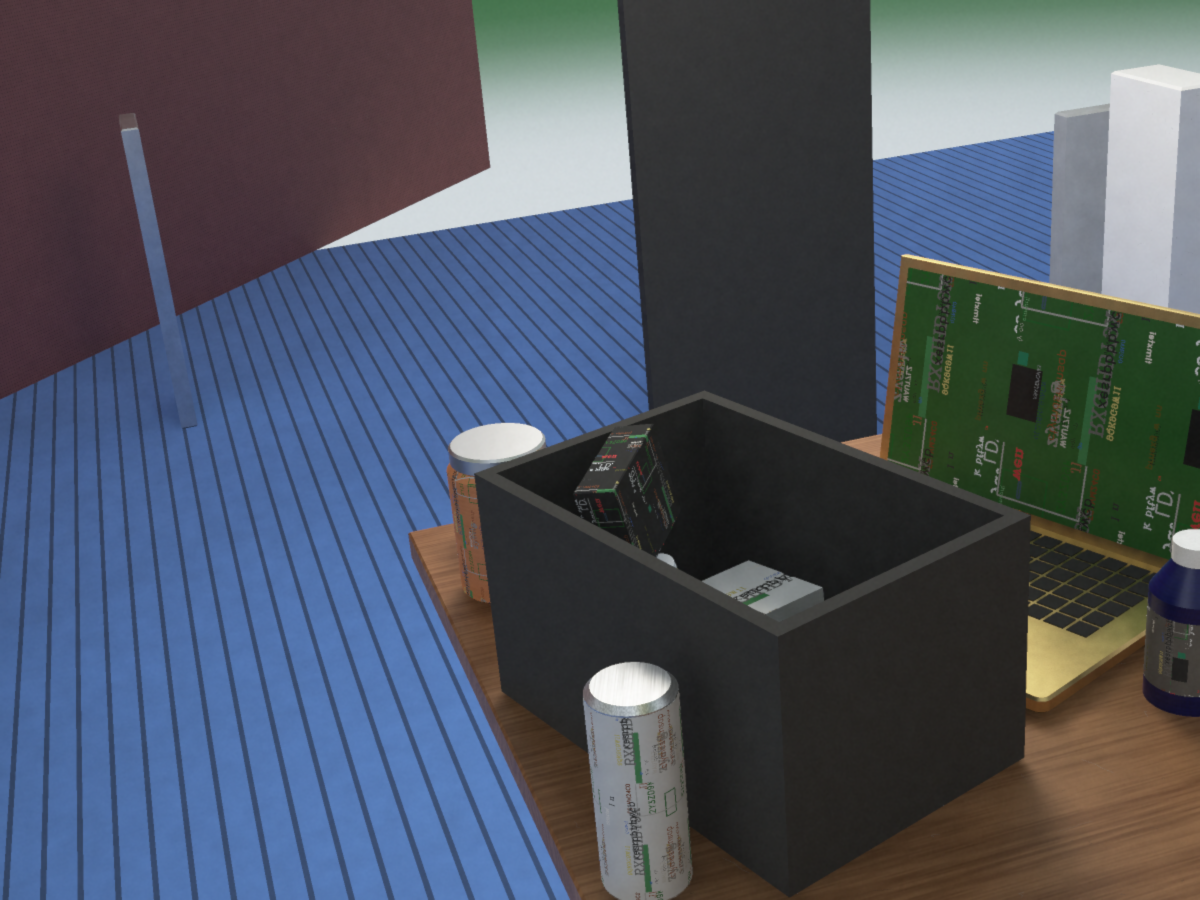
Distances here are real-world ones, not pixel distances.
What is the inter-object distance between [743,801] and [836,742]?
0.218 feet

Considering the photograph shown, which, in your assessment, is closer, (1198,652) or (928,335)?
(1198,652)

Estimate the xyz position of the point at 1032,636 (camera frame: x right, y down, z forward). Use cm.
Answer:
(30.3, 13.1, 110.7)

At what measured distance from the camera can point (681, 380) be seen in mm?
3383

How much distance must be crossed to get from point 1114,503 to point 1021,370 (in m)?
0.13

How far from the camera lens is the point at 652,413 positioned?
112.6cm

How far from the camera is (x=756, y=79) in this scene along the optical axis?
10.470 feet

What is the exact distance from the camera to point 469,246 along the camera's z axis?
545.7 centimetres

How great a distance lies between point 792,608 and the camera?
3.449 ft

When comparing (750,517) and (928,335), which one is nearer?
(750,517)

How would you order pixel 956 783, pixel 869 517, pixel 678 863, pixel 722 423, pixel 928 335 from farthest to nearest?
1. pixel 928 335
2. pixel 722 423
3. pixel 869 517
4. pixel 956 783
5. pixel 678 863

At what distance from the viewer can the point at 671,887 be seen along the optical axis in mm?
896

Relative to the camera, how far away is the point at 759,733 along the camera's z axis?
86.9cm

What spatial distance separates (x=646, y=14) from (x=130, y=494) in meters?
1.66

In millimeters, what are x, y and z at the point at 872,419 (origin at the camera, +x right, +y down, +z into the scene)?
(614, -69, 3563)

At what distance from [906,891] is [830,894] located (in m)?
0.04

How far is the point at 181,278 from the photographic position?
196.68 inches
